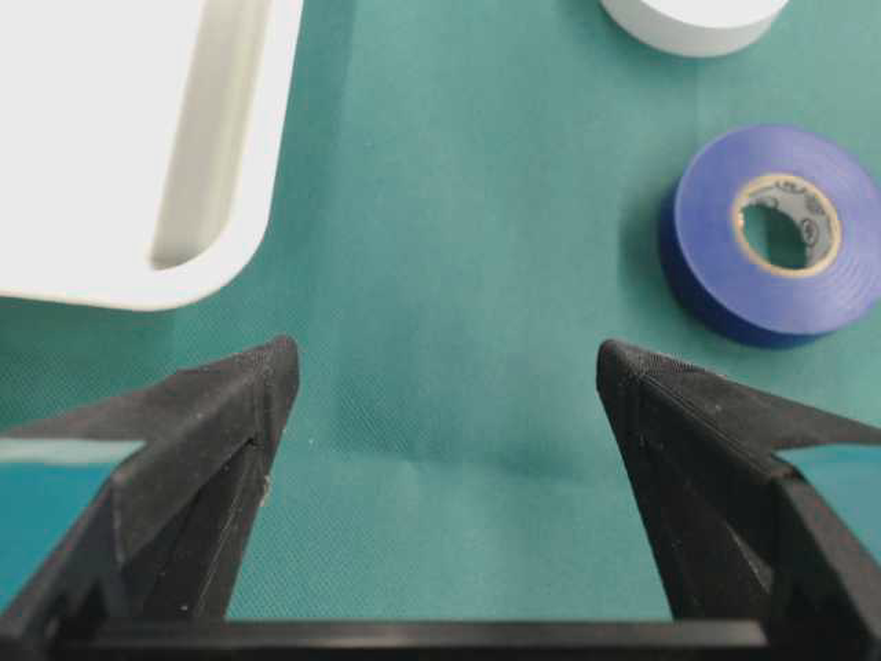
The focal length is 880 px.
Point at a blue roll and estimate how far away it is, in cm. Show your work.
Position in the image: (785, 168)
Opposite edges: (770, 126), (770, 346)
Size in the image = 346 - 126 = 220 px
Actual size ~ 7.5 cm
Depth = focal length * actual size / size in the image = 880 * 7.5 / 220 = 30.0 cm
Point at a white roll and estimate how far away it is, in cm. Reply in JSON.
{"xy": [693, 28], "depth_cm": 30.5}
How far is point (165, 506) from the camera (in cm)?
10.6
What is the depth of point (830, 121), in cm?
31.7
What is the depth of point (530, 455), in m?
0.271
